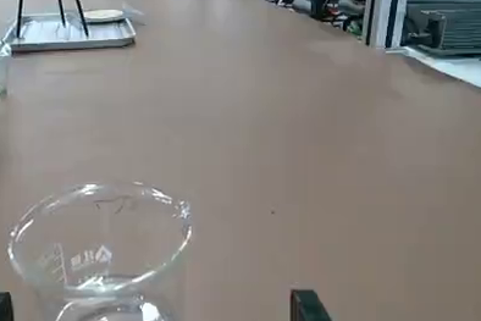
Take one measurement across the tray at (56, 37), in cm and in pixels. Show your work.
Real size ≈ 20.3 cm
Opposite edges: (6, 34), (133, 28)
Apparent size = √((133 - 6)² + (34 - 28)²) = 127 px
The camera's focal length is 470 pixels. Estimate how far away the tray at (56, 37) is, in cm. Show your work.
Distance = focal length · real size / apparent size = 470 · 20.3 / 127 = 75.1 cm
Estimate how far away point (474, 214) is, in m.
0.287
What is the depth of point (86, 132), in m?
0.409
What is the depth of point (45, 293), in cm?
14.4
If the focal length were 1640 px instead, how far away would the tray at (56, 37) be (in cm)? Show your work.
Distance = focal length · real size / apparent size = 1640 · 20.3 / 127 = 262.1 cm
